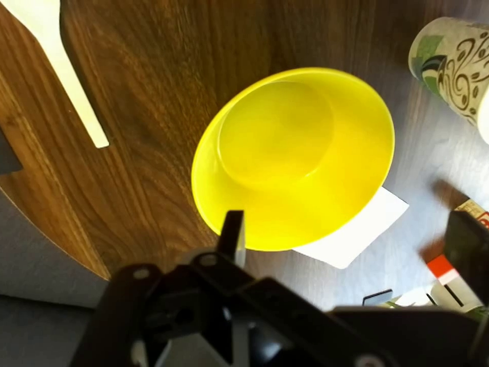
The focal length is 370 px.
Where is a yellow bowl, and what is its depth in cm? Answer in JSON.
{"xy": [295, 153], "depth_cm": 37.4}
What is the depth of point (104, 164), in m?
0.33
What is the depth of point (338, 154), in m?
0.37
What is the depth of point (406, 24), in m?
0.34
